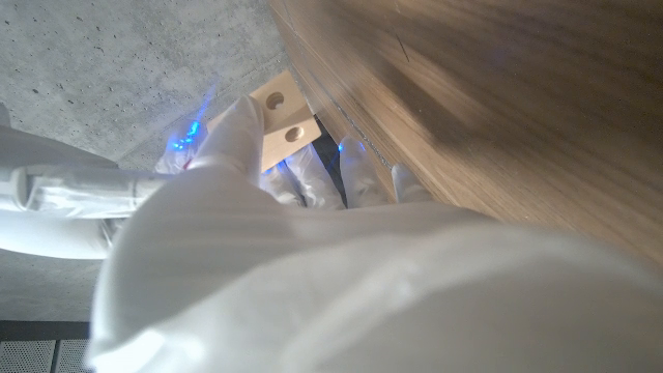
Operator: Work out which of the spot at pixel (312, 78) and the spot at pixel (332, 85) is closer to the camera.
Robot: The spot at pixel (332, 85) sits closer.
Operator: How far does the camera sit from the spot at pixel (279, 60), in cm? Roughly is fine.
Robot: About 75 cm from the camera.
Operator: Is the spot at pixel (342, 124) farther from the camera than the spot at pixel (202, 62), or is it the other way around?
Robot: The spot at pixel (202, 62) sits farther back.
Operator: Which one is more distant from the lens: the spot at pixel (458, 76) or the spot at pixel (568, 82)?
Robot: My answer is the spot at pixel (458, 76).
